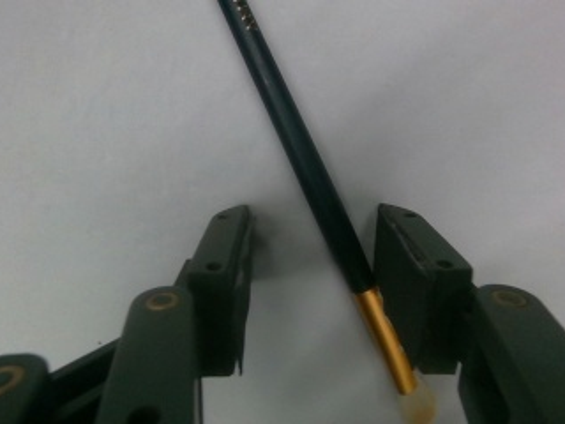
Which of the spot at column 380, row 29 or the spot at column 258, row 393 is the shorter distance from the camera? spot at column 380, row 29
Which of the spot at column 262, row 43 or the spot at column 202, row 258 is the shorter distance from the camera? spot at column 202, row 258
Does the spot at column 539, row 214 lie beyond 2 in of the camera? Reply YES or NO. YES
how far between the spot at column 539, row 214 and the spot at column 380, row 29
Use inches. A rough figure will do. Number only. 3
Is the gap between the camera and the spot at column 401, row 20 smaller than 2 in? Reply YES or NO. NO
